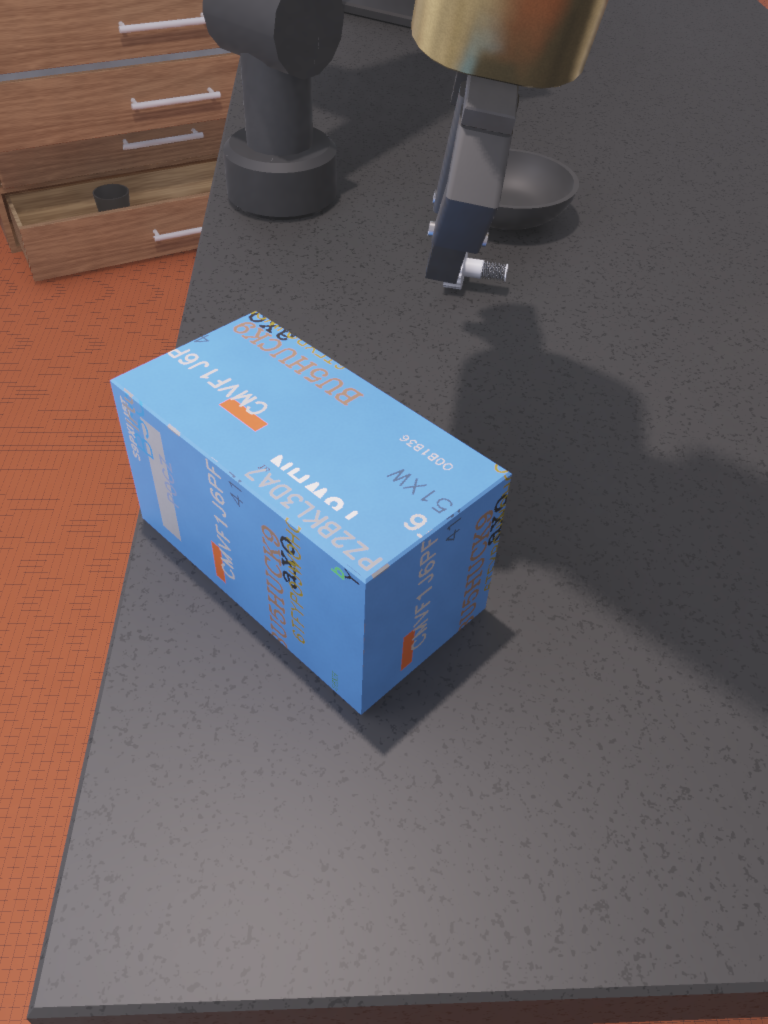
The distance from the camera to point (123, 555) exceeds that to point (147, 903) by 0.991 metres.
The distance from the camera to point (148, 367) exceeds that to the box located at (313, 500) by 0.043 metres.
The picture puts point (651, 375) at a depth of 0.422 metres.
